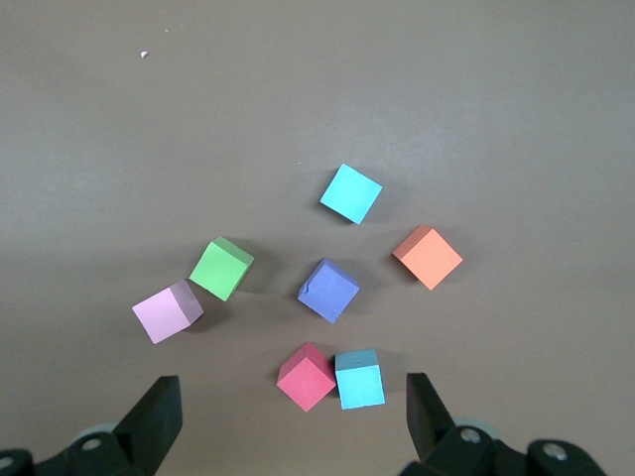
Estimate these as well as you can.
[request] If a flashlight at the purple block at pixel <329, 288> were aimed straight at the green block at pixel <223, 265>, which way across the photo would its beam point, right or left?
(1) right (2) left
[reply] (2)
[request] If a robot asked for the rightmost of the pink block at pixel <171, 311> and the orange block at pixel <427, 253> picked the pink block at pixel <171, 311>, did it make a mistake?
(1) yes (2) no
[reply] (1)
[request] In a Ken Burns effect going from the green block at pixel <223, 265> to the light blue block at pixel <351, 193>, does the view drift left or right?
(1) right (2) left
[reply] (1)
[request] Taking error as where the robot ended minus where it should be, in image x increasing rightward: if it should be at the orange block at pixel <427, 253> but ended at the purple block at pixel <329, 288>, is the error negative or positive?
(1) positive (2) negative
[reply] (2)
